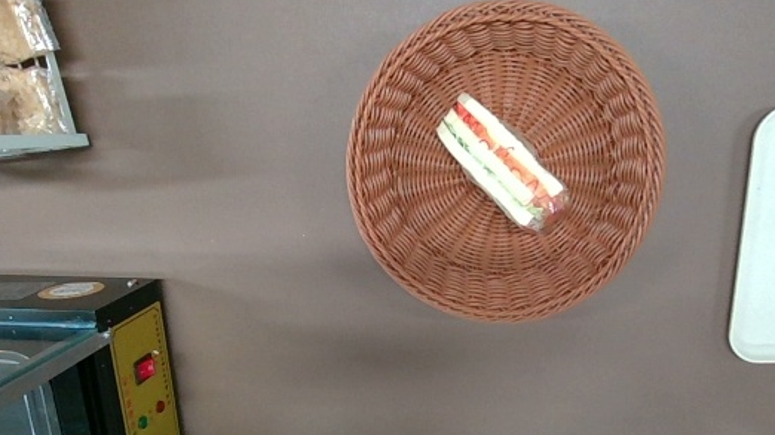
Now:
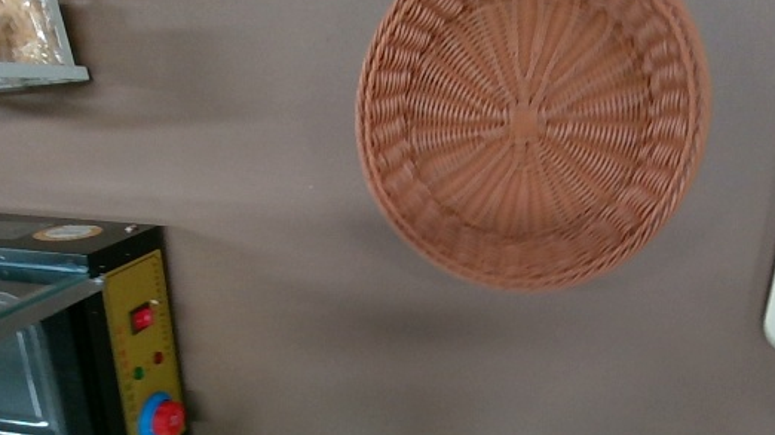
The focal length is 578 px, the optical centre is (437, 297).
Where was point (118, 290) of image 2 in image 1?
[123, 342]
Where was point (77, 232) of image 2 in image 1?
[81, 289]
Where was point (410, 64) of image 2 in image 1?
[394, 121]
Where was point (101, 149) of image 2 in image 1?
[100, 209]
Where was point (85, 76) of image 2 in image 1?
[85, 142]
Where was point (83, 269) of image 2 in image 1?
[92, 324]
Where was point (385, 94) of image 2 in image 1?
[372, 148]
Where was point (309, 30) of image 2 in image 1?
[298, 93]
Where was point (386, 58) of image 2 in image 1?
[373, 117]
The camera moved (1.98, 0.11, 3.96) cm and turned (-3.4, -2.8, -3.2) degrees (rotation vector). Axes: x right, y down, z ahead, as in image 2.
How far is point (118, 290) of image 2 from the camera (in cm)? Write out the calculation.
In image 1: (123, 342)
Lens distortion: small
Without the rotation = (123, 342) rotated by (3.4, 2.8, 3.2) degrees = (158, 291)
Parallax in x = 158 - 118 = 40 px
Pixels from centre = 158 - 437 = -279 px
Depth = (focal length · move right - pixels from centre · move ahead) / parallax = (578 · 1.98 - (-279) · 3.96) / 40 = (1144.44 - (-1104.84)) / 40 = 2249.28 / 40 = 56.2 cm
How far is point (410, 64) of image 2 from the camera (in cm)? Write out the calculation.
In image 1: (394, 121)
Lens distortion: small
Without the rotation = (394, 121) rotated by (3.4, 2.8, 3.2) degrees = (433, 82)
Parallax in x = 433 - 410 = 23 px
Pixels from centre = 433 - 437 = -4 px
Depth = (focal length · move right - pixels from centre · move ahead) / parallax = (578 · 1.98 - (-4) · 3.96) / 23 = (1144.44 - (-15.84)) / 23 = 1160.28 / 23 = 50.4 cm
